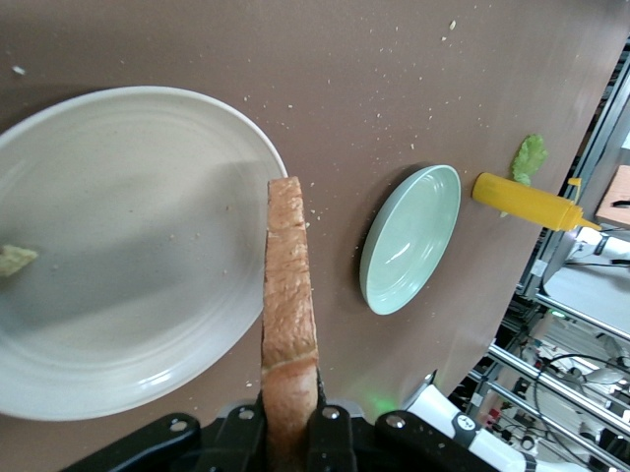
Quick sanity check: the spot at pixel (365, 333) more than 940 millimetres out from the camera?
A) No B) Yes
A
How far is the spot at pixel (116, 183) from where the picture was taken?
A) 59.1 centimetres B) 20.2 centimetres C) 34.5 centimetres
B
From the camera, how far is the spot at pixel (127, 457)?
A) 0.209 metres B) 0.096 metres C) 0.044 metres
B
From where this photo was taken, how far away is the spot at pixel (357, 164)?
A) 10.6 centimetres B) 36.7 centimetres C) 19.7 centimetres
B
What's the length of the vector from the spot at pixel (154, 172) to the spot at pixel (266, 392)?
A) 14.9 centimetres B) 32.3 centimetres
A
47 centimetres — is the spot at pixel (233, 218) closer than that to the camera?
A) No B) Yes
B
